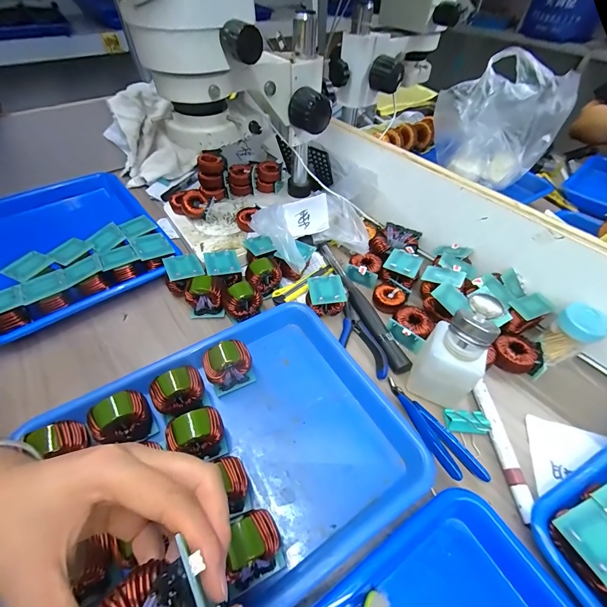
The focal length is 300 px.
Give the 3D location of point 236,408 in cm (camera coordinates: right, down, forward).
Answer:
(-7.3, 11.5, 33.3)

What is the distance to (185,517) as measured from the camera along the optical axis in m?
0.131

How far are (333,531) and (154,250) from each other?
396 mm

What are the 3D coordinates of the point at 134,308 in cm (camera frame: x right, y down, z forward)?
(-23.4, 0.8, 42.0)

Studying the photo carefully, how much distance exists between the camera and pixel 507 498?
286mm

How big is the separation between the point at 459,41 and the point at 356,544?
1.986m

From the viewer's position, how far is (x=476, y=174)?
577 mm

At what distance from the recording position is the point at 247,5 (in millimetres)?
300

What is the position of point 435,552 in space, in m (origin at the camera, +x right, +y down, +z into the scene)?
(0.109, 0.207, 0.252)

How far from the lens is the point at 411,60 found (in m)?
0.577

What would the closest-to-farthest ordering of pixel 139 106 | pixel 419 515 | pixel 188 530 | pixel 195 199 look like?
1. pixel 188 530
2. pixel 419 515
3. pixel 195 199
4. pixel 139 106

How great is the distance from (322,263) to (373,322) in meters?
0.145

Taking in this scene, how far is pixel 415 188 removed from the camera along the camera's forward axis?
0.477m

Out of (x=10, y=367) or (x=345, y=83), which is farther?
(x=345, y=83)

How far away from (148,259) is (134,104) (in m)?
0.359

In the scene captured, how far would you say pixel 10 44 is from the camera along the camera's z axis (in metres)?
0.890

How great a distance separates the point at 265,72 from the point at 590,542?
1.816 ft

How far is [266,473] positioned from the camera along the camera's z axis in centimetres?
28.9

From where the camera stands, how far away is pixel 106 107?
1.912 feet

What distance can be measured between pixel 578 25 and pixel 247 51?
1.832 metres

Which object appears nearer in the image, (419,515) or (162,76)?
(419,515)

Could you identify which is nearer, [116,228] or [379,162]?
[116,228]

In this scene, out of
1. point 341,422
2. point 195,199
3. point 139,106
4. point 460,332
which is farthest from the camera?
point 139,106
